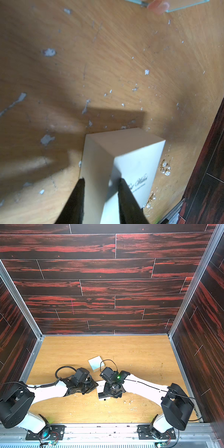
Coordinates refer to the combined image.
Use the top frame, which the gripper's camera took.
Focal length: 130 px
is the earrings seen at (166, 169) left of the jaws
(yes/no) no
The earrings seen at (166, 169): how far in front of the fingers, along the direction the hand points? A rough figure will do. 0.14 metres
